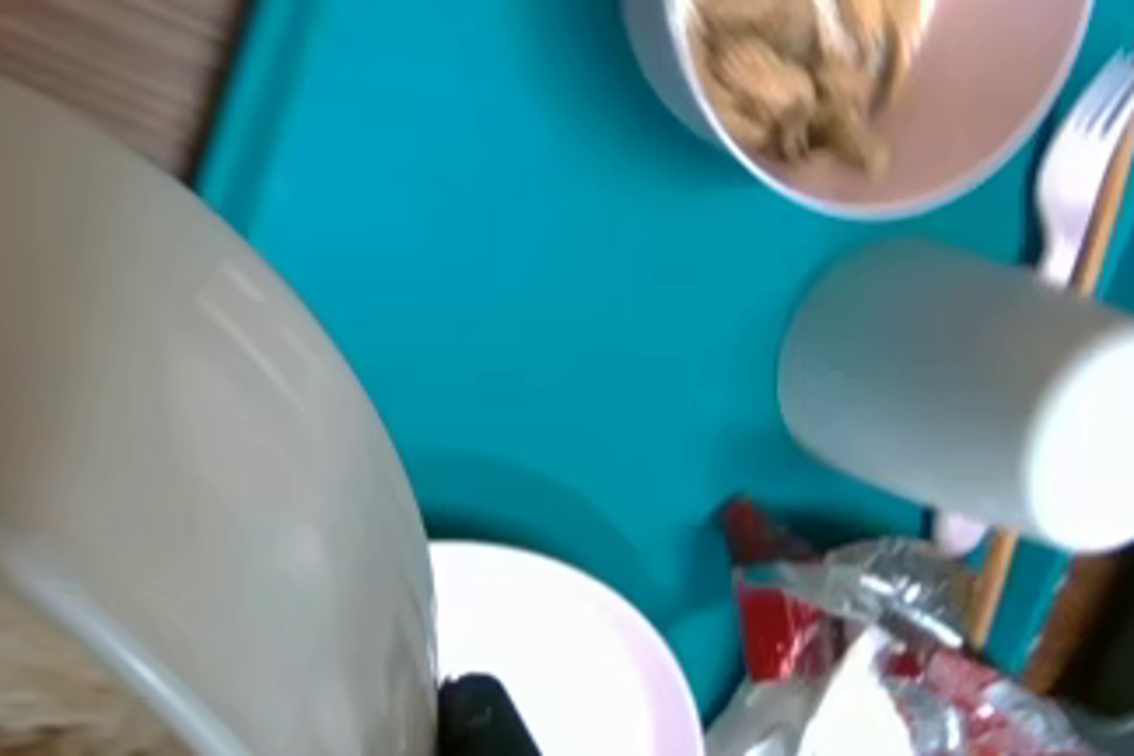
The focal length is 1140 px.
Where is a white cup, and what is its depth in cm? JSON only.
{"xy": [1002, 400], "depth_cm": 26.7}
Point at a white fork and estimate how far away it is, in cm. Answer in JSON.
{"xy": [1090, 134], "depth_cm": 34.2}
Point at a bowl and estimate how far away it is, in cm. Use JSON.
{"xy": [544, 631], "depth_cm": 32.0}
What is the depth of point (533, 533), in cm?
31.8
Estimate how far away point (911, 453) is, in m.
0.294
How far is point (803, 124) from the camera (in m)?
0.296
